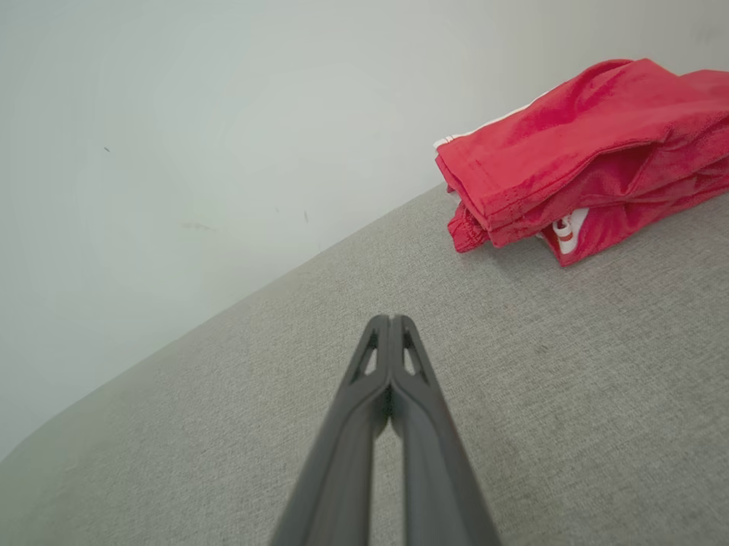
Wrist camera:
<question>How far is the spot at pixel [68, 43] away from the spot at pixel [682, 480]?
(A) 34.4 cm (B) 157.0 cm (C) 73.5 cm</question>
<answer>(C)</answer>
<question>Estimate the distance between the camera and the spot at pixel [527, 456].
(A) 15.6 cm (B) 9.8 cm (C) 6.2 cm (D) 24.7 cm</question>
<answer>(A)</answer>
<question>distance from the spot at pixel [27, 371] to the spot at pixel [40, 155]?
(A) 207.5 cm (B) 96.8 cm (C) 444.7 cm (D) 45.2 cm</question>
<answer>(D)</answer>
